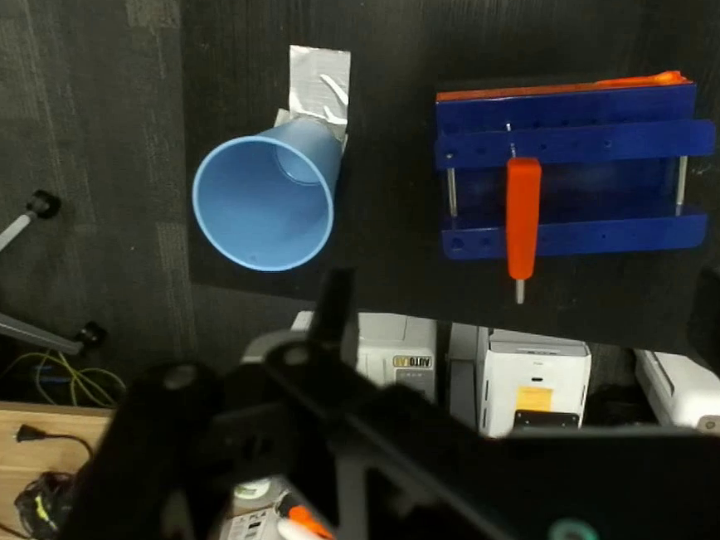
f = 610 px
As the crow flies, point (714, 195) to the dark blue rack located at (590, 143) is 18.6 cm.
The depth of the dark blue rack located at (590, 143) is 40.3 cm.
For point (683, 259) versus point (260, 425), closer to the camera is point (260, 425).
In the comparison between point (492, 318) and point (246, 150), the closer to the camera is point (246, 150).
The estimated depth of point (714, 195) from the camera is 50.4 cm.
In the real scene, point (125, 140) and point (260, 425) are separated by 155.8 cm, point to point.
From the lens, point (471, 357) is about 155.3 cm away.
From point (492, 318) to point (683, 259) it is 18.8 cm.
